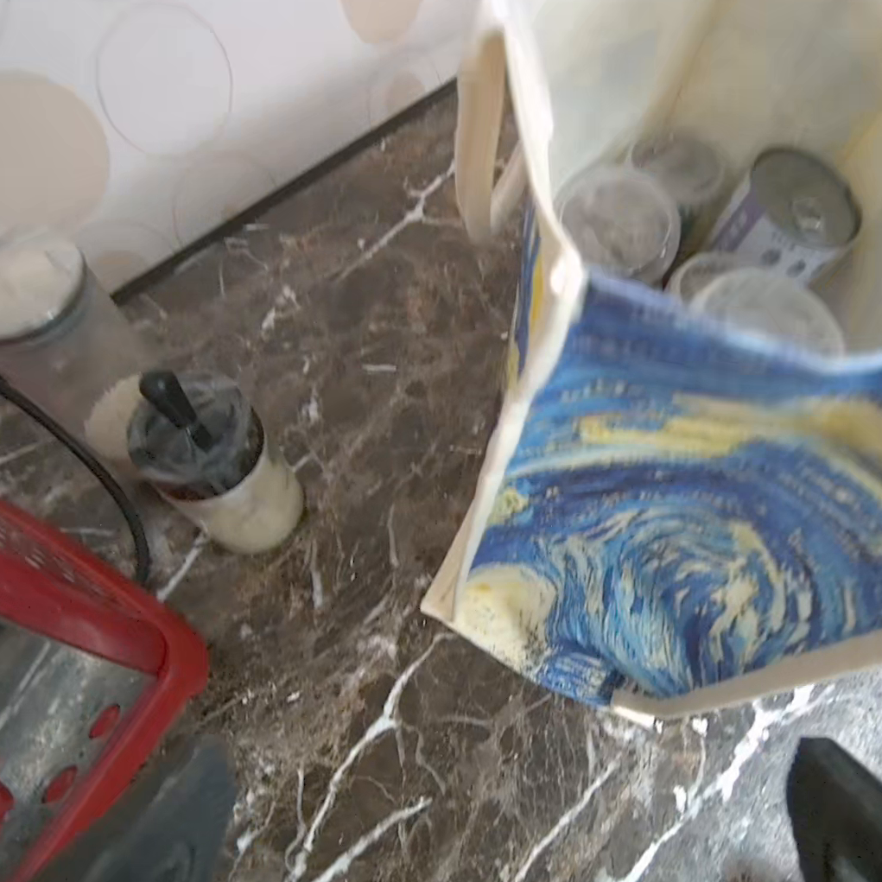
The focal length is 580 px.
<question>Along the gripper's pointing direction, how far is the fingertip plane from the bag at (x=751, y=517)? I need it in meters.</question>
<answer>It's 0.104 meters.</answer>
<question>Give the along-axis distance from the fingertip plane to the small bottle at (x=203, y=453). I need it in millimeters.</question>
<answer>197 millimeters more.</answer>
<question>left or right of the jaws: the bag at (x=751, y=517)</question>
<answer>Right.</answer>
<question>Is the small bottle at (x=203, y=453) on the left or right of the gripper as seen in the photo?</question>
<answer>Left for the small bottle at (x=203, y=453).</answer>
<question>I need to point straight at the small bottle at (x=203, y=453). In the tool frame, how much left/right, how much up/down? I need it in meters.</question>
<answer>It's 0.156 meters to the left and 0.053 meters down.</answer>
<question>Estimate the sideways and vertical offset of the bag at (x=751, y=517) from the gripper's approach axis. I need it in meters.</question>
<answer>Aligning the claw with the bag at (x=751, y=517) in gripper coordinates takes 0.082 meters to the right and 0.026 meters down.</answer>
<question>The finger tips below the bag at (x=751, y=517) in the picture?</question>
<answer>Yes.</answer>
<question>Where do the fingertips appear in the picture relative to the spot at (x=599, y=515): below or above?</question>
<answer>The fingertips appear below the spot at (x=599, y=515) in the picture.</answer>
